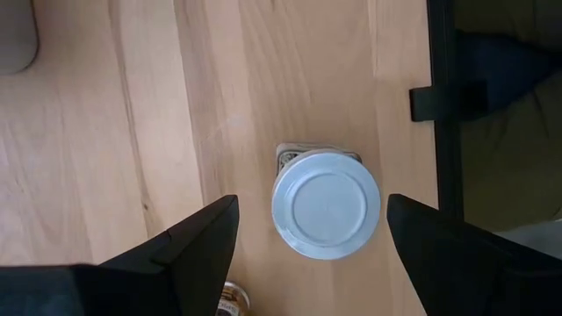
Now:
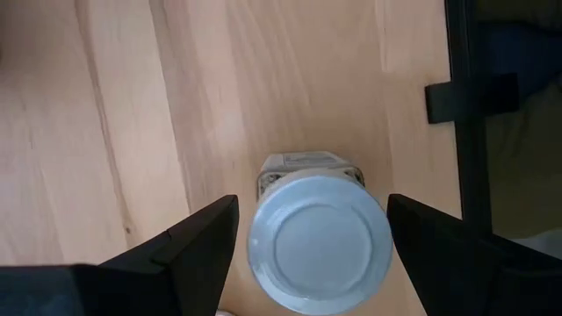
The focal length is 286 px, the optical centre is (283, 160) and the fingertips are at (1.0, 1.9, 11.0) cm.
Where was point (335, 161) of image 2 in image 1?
[336, 148]
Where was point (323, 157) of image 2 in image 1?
[325, 146]
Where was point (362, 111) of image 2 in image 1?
[356, 108]
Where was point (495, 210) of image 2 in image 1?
[468, 201]
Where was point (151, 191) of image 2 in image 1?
[168, 173]
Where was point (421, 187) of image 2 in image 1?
[406, 177]
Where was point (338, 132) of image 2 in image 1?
[336, 127]
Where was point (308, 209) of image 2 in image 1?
[318, 177]
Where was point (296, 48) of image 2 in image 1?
[300, 52]
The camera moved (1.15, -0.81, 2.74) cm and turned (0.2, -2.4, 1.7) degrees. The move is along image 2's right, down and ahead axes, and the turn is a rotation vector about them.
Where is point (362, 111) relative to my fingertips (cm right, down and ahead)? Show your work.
In image 1: (356, 108)
Lens distortion: small
Without the rotation = (356, 108) rotated by (-0.2, 2.4, -1.7) degrees = (367, 106)
Shift in x = 367 - 362 = 5 px, too small to triangulate
Estimated depth ≈ 18.5 cm
Right of the camera = (x - centre x) · depth / focal length = (362 - 283) · 18.5 / 286 = 5.1 cm
Down from the camera = (y - centre y) · depth / focal length = (111 - 160) · 18.5 / 286 = -3.2 cm
Offset = (right, down, depth) - fingertips = (5.1, -3.2, 18.5) - (1.0, 1.9, 11.0) = (4.1, -5.1, 7.5) cm
If I closed now, would that point be between the fingertips? no
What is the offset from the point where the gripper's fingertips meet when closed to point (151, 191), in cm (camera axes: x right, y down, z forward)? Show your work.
In image 1: (168, 173)
Lens distortion: small
Without the rotation = (168, 173) rotated by (-0.2, 2.4, -1.7) degrees = (182, 177)
Shift in x = 182 - 151 = 31 px
Pixels from centre = 182 - 283 = -101 px
Depth = (focal length · move right - pixels from centre · move ahead) / shift = (286 · 1.15 - (-101) · 2.74) / 31 = (328.9 - (-276.74)) / 31 = 605.64 / 31 = 19.5 cm
Right of the camera = (x - centre x) · depth / focal length = (151 - 283) · 19.5 / 286 = -9.0 cm
Down from the camera = (y - centre y) · depth / focal length = (191 - 160) · 19.5 / 286 = 2.1 cm
Offset = (right, down, depth) - fingertips = (-9.0, 2.1, 19.5) - (1.0, 1.9, 11.0) = (-10.0, 0.2, 8.5) cm
If I closed now, would that point be between the fingertips? no
